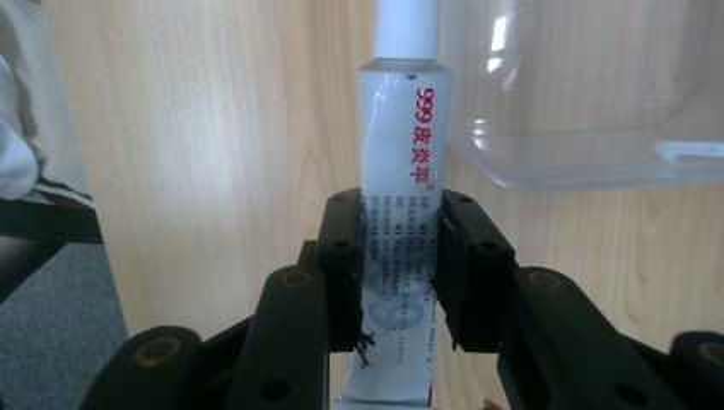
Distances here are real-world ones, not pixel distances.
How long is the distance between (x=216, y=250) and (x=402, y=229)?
0.17 meters

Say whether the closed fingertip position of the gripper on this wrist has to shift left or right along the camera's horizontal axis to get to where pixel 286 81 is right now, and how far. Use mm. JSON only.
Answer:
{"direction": "left", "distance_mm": 50}

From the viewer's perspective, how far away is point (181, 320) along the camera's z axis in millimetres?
240

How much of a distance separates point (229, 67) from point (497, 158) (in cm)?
16.3

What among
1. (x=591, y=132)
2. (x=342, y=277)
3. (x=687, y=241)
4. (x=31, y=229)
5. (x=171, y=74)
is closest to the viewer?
(x=342, y=277)

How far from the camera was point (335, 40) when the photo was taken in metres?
0.20

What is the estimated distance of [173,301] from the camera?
236 millimetres

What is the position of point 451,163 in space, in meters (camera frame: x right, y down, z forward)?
(0.055, -0.026, 0.224)

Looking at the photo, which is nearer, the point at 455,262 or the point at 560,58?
the point at 455,262

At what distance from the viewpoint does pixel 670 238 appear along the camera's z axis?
251mm

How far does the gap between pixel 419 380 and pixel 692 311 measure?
0.932ft

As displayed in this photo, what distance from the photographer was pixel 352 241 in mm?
79

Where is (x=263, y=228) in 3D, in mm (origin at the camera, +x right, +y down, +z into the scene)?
(-59, 13, 226)

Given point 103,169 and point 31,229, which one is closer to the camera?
point 103,169

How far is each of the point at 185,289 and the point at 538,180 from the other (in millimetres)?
233

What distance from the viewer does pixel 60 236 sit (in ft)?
1.21

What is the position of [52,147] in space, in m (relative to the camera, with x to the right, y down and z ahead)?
(-0.223, -0.042, 0.266)

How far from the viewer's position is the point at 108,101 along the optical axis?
19.9 centimetres

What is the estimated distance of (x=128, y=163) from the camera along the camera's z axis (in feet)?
0.69

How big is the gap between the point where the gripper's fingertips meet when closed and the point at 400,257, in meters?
0.02

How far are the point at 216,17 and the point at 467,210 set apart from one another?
0.570 feet

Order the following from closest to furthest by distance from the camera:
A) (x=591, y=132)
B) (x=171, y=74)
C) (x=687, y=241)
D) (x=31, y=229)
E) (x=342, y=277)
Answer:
(x=342, y=277) < (x=171, y=74) < (x=591, y=132) < (x=687, y=241) < (x=31, y=229)

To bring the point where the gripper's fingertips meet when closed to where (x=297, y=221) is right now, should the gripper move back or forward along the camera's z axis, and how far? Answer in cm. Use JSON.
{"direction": "forward", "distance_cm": 11.5}

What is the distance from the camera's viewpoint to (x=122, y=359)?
55 mm

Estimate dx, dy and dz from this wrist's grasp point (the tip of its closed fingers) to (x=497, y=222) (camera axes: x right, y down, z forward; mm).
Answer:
(79, 3, 126)

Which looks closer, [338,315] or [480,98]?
[338,315]

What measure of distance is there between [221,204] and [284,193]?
3.8cm
